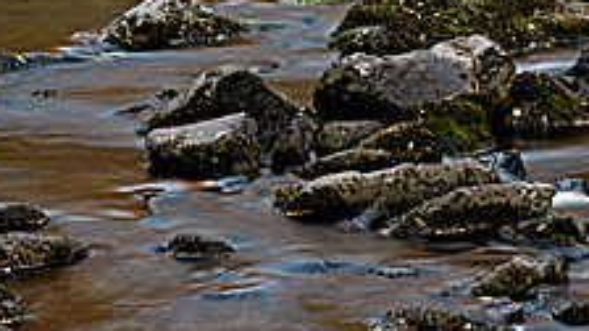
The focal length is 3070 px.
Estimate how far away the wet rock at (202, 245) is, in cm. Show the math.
Opposite edges: (164, 245), (234, 252)
True size: about 25.9 cm
Size in pixels = sqrt((234 - 164)^2 + (252 - 245)^2) = 70 px
Depth = focal length * true size / size in pixels = 3070 * 25.9 / 70 = 1135.9 cm
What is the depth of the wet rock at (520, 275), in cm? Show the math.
Opposite edges: (472, 285), (569, 279)
True size: about 32.8 cm
Size in pixels = sqrt((569 - 472)^2 + (285 - 279)^2) = 97 px
Depth = focal length * true size / size in pixels = 3070 * 32.8 / 97 = 1038.1 cm
